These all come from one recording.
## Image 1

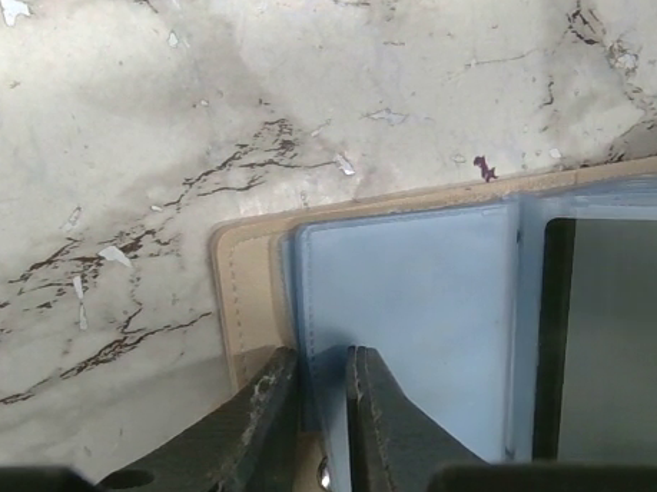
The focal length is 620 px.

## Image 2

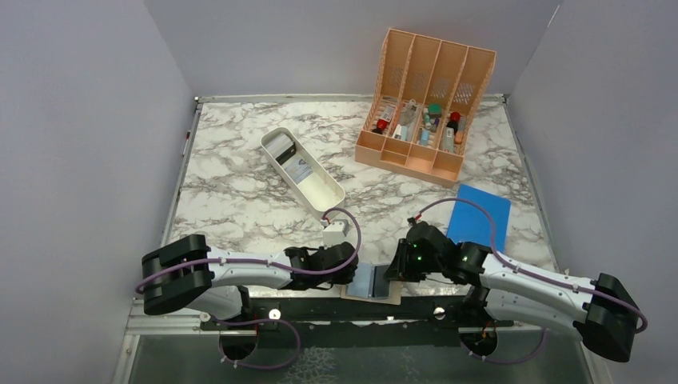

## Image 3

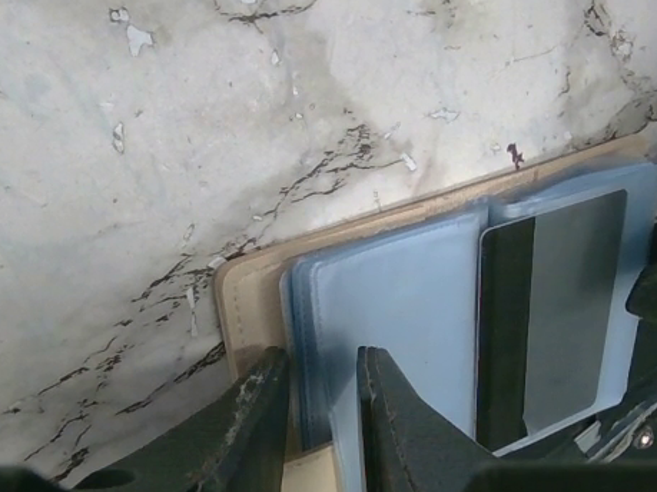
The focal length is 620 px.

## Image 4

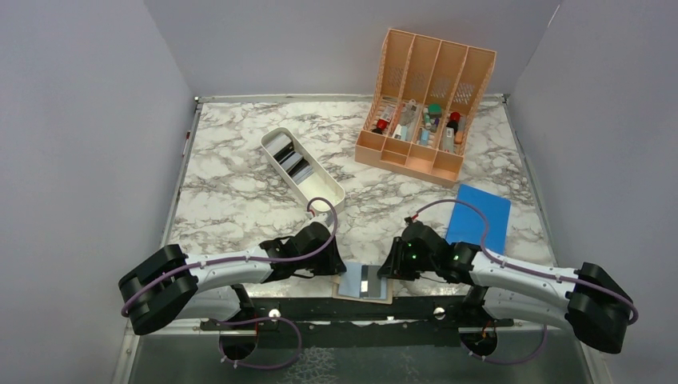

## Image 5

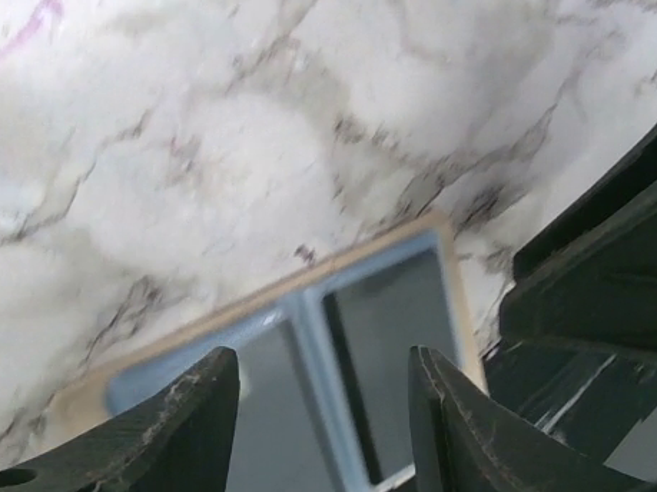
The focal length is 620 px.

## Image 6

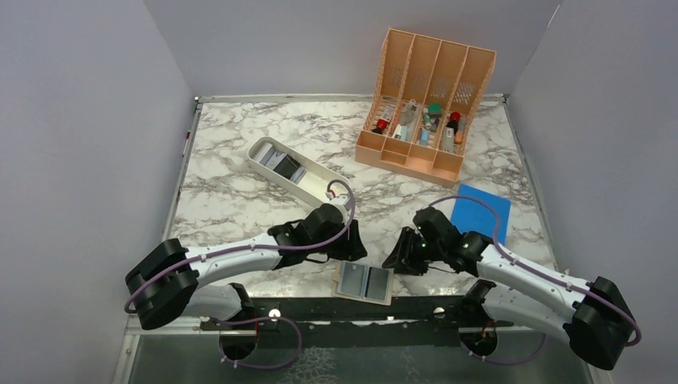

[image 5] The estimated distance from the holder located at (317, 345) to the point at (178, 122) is 0.090m.
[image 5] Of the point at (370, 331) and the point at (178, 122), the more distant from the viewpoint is the point at (370, 331).
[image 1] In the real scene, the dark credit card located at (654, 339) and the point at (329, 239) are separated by 0.088m, point to point.
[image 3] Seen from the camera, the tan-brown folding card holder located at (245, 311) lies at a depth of 0.144m.
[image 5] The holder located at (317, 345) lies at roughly 0.223m from the camera.
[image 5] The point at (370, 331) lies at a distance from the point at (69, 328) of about 0.108m.
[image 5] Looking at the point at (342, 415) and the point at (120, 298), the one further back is the point at (342, 415).
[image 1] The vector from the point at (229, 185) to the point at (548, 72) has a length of 0.090m.
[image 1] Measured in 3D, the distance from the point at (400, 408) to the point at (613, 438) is 0.098m.
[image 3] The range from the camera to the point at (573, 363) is 0.206m.
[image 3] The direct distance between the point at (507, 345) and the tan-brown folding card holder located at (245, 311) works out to 0.086m.
